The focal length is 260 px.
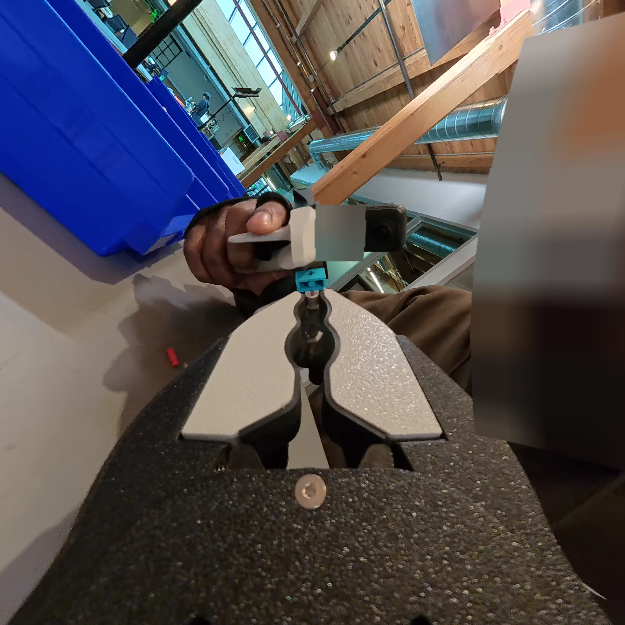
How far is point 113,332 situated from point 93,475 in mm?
91

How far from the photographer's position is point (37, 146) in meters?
0.17

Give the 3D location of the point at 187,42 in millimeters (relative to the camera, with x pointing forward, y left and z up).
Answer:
(4869, 2318, 5020)

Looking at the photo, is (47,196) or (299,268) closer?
(299,268)

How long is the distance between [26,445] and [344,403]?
12.7 cm

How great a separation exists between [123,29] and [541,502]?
21.081 feet

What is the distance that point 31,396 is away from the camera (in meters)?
0.11

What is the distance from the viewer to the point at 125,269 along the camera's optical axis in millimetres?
229

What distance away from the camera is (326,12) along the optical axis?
376.1 centimetres

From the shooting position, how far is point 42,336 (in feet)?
0.44

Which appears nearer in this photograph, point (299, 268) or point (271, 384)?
point (271, 384)

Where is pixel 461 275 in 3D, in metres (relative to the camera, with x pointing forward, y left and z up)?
(2.385, -1.351, 0.333)

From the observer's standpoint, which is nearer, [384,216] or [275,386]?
[275,386]

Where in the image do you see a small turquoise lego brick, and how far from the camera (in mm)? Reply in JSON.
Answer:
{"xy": [310, 280], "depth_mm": 133}

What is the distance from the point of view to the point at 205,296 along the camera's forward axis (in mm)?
333

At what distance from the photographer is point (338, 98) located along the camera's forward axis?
476.0cm

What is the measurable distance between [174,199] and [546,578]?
241 millimetres

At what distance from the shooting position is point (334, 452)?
12.88 inches
